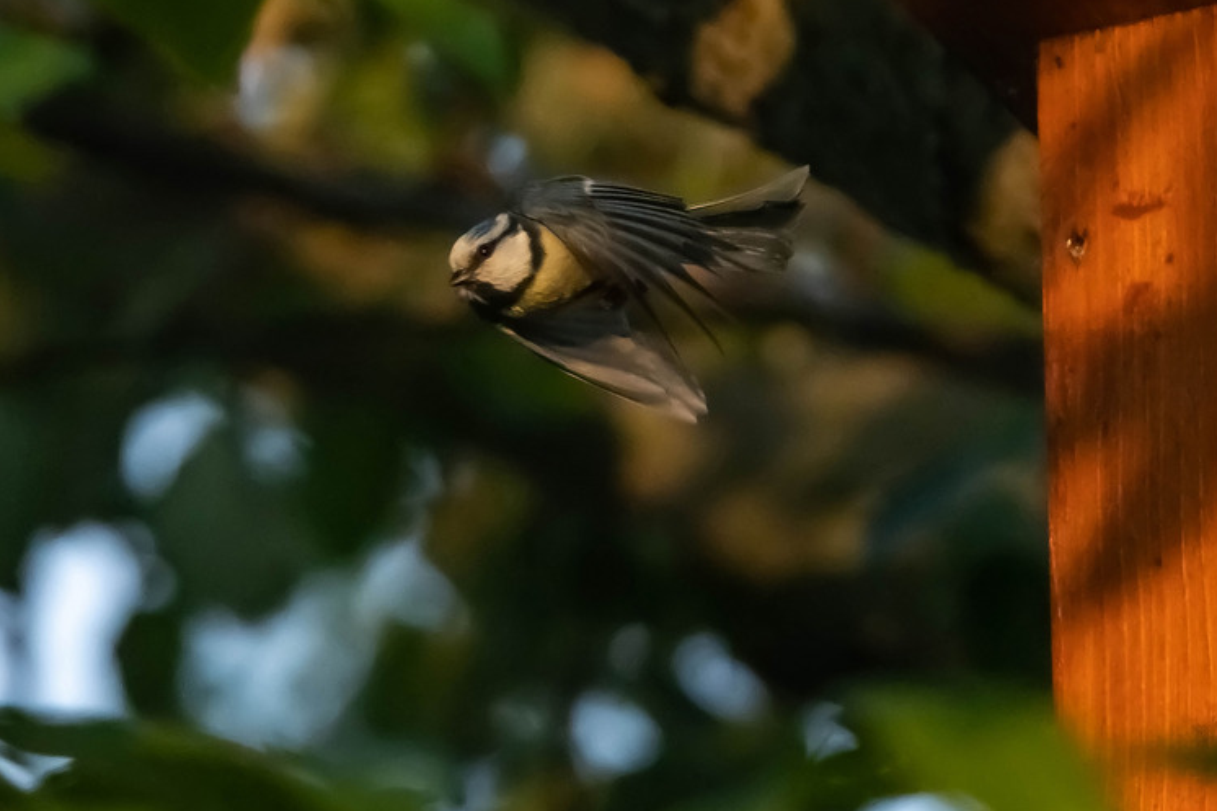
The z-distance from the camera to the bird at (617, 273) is 86.0 centimetres.
